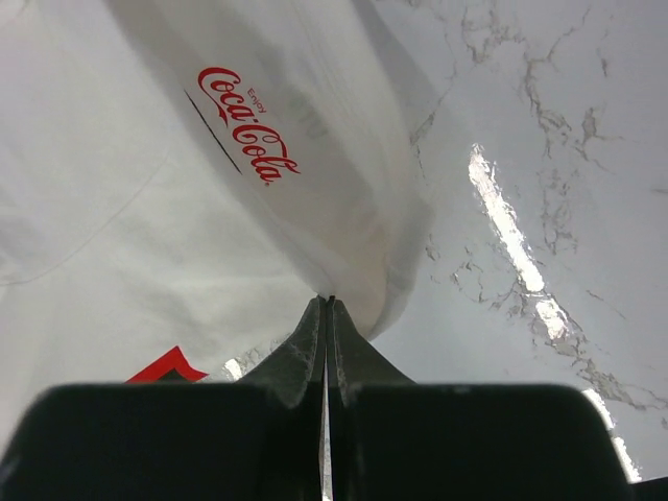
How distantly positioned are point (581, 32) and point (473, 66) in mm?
40

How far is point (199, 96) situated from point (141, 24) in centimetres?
4.3

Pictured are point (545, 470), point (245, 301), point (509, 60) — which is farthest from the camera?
point (245, 301)

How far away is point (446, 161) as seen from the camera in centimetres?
17.8

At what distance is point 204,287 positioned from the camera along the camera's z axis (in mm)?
220

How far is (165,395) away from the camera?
3.4cm

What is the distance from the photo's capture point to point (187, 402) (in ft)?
0.109

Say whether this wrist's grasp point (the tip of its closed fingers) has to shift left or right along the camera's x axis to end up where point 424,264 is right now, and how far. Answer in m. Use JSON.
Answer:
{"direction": "right", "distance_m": 0.045}

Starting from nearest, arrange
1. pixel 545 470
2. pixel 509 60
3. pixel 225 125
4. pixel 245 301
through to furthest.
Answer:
pixel 545 470, pixel 509 60, pixel 225 125, pixel 245 301

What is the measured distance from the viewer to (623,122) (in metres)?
0.158

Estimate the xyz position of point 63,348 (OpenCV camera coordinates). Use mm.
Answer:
(-176, 63, 265)

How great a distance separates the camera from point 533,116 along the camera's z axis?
16.5cm

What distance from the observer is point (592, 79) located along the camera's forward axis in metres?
0.157

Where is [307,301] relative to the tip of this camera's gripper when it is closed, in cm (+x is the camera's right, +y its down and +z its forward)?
(-1.0, 0.4, 5.2)

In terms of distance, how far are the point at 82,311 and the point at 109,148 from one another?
0.106 meters

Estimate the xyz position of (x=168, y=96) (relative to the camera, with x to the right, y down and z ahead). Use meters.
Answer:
(-0.078, -0.074, 0.192)

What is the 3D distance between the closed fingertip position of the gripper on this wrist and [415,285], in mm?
64

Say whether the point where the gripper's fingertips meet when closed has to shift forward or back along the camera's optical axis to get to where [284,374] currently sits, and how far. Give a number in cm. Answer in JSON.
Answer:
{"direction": "back", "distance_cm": 6.8}

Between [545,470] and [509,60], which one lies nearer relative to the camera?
[545,470]

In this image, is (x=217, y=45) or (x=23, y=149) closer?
(x=217, y=45)

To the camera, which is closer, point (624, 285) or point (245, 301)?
point (624, 285)

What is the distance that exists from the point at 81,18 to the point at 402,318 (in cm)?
21.7

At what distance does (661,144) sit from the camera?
158mm

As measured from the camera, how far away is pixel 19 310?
26.4 centimetres

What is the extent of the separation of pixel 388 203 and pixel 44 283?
0.223 m

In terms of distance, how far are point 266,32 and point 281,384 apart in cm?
15.1

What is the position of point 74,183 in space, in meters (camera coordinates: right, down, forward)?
(-0.144, -0.038, 0.226)
